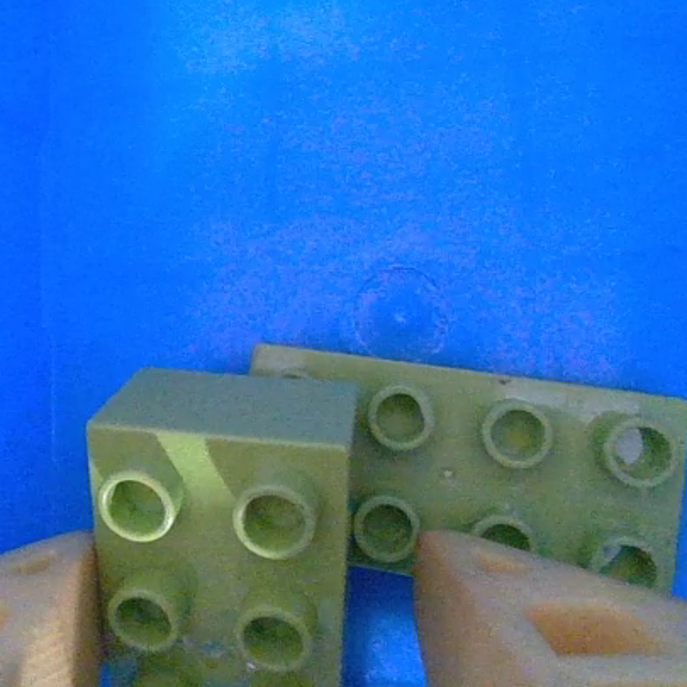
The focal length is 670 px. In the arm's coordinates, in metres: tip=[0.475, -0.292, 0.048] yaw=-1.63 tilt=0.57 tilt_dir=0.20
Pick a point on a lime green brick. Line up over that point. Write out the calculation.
Lime green brick: at (221, 492)
Going straight down, the gripper lands at: (260, 567)
Error right in the image ≈ -0.002 m
Error up in the image ≈ 0.013 m
Image right, in the arm's axes = (cos(yaw), sin(yaw)) = (cos(-1.63), sin(-1.63)) = (-0.059, -0.998)
Image up, in the arm's axes = (-sin(yaw), cos(yaw)) = (0.998, -0.059)
Move = error right * image right + error up * image up = -0.002 * (-0.059, -0.998) + 0.013 * (0.998, -0.059) = (0.013, 0.001) m
Goal = tip + move = (0.475, -0.292) + (0.013, 0.001) = (0.488, -0.291) m
Distance to move = sqrt(0.013^2 + 0.001^2) = 0.013 m
Already lined up (within 0.02 m)? 0.013 < 0.02, so yes
